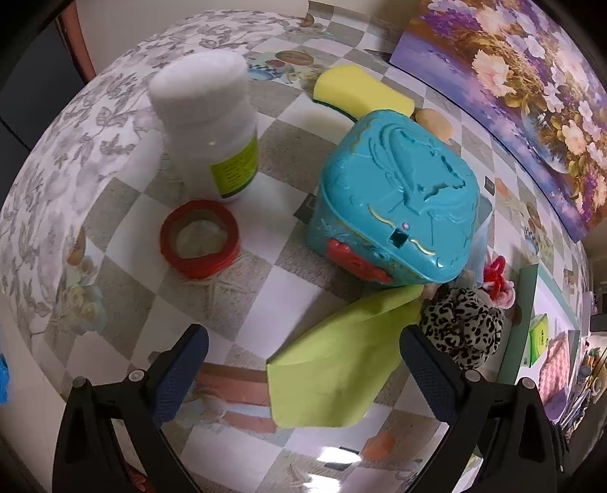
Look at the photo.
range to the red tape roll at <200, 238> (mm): 158
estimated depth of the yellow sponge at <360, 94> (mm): 177
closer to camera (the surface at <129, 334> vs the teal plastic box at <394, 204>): teal plastic box at <394, 204>
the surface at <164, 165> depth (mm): 167
